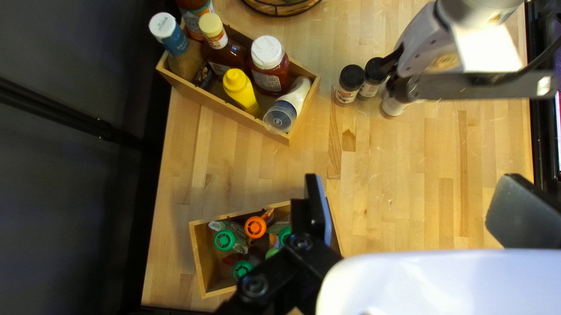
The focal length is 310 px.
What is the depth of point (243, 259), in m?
0.519
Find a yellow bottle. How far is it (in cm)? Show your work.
Location: (236, 83)
Edge pixels: (234, 100), (252, 85)
Size in pixels = √((252 − 234)² + (100 − 85)²) = 23 px
True size ≈ 3.9 cm
Distance from the camera = focal length × true size / size in pixels = 310 × 3.9 / 23 = 52.6 cm
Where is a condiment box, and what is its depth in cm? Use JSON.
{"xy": [213, 99], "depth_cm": 57.2}
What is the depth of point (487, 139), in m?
0.630
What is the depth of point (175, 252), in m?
0.627
